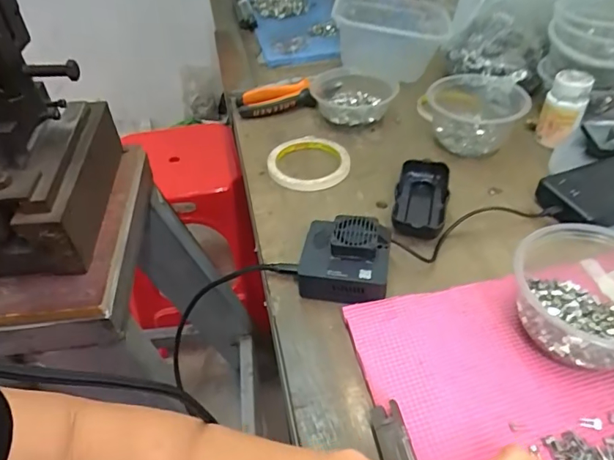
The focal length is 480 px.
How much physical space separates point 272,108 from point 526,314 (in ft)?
1.381

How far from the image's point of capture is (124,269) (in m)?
0.556

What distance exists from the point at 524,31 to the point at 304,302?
0.504 m

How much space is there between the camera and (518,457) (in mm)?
271

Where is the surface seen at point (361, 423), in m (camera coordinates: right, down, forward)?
(0.040, 0.141, 0.349)

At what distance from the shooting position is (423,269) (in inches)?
17.61

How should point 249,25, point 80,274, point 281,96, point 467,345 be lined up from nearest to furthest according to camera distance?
point 467,345, point 80,274, point 281,96, point 249,25

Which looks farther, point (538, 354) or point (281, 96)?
point (281, 96)

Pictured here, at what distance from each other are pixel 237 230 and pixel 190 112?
2.255 feet

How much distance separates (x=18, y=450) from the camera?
0.822 feet

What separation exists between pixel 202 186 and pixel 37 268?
23.85 inches

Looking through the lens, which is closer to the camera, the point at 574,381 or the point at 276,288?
the point at 574,381

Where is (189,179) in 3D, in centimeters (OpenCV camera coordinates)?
(-26.3, -11.2, 106.8)

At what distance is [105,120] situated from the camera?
60.4 cm

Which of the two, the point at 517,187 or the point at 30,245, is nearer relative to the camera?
the point at 30,245

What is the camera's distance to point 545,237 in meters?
0.378

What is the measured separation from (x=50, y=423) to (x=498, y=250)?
0.399m

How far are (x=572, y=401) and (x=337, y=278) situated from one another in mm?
194

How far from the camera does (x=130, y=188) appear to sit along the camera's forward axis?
1.971 ft

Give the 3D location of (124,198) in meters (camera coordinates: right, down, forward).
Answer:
(-0.226, -0.038, 0.591)

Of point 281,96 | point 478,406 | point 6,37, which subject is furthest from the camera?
point 281,96

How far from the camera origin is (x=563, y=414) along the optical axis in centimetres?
33.3

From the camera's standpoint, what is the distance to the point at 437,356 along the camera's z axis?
37.0 centimetres
